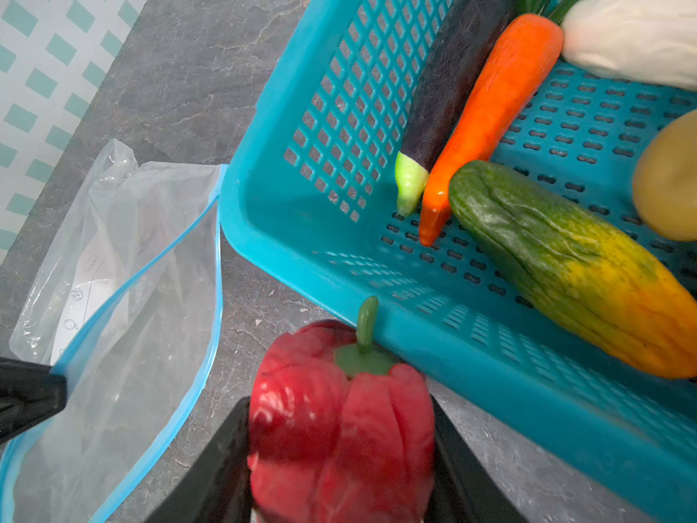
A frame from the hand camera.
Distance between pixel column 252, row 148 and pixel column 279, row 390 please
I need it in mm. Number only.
106
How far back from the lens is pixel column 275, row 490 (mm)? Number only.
74
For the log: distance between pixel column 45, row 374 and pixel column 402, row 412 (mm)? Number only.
153
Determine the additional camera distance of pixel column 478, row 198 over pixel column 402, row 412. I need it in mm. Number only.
81
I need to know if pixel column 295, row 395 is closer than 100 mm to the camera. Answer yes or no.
Yes.
